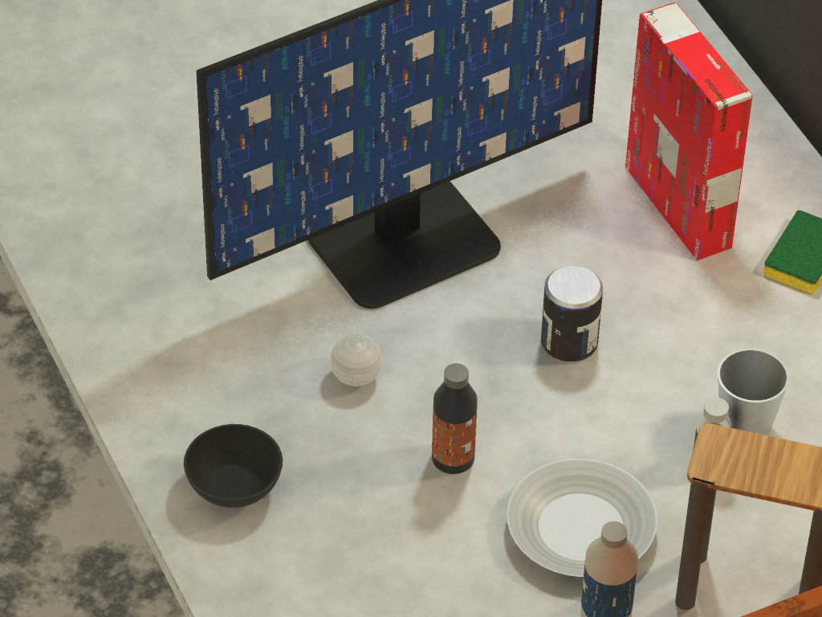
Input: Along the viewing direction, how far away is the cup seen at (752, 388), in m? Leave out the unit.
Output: 3.73
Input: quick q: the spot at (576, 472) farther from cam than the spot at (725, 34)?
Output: No.
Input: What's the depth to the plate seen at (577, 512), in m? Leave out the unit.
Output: 3.65
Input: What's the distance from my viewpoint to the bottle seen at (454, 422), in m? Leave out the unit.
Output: 3.61
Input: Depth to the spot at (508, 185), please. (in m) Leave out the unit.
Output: 4.03
